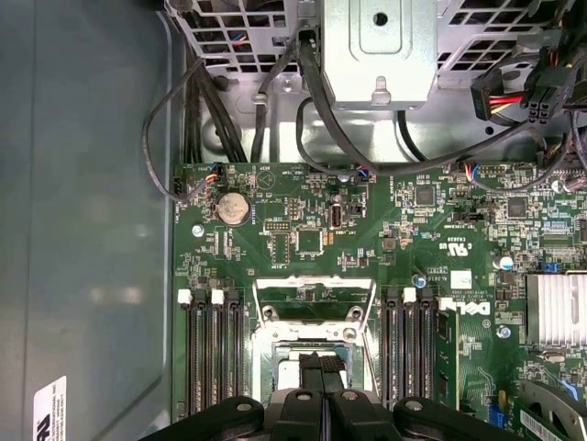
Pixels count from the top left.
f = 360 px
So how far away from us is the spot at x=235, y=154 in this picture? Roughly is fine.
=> Approx. 25 cm.
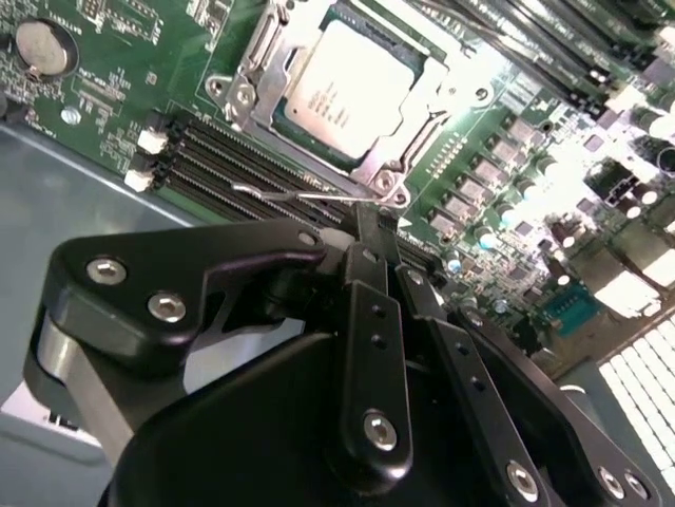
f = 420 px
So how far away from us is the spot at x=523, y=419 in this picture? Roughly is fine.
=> Approx. 10 cm.
